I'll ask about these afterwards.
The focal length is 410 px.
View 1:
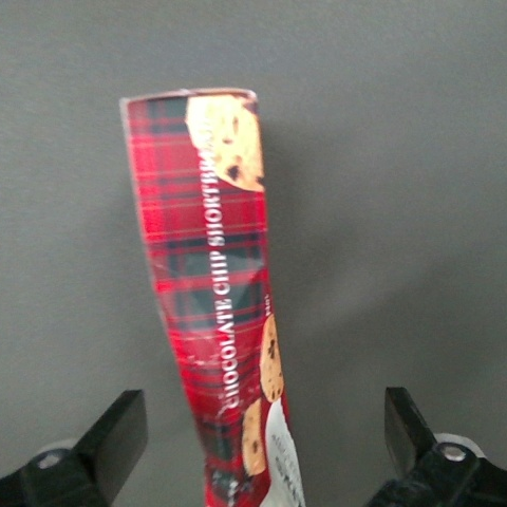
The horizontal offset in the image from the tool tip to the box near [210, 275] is 0.013m left.
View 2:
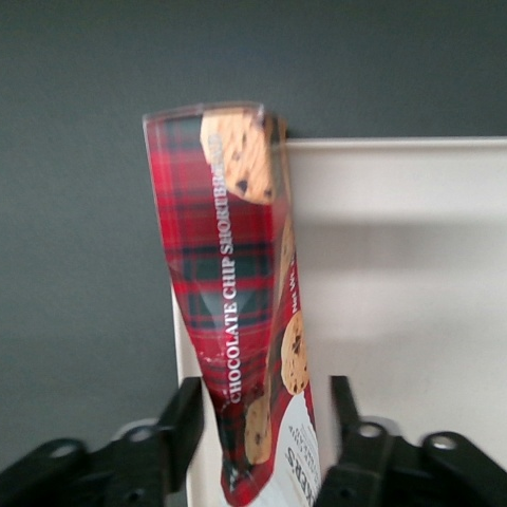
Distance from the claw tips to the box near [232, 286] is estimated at 0.057m.
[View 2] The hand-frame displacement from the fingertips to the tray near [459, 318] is 0.106m right, 0.008m up and 0.067m forward.
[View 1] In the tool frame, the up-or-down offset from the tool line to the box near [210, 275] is 0.053m up.
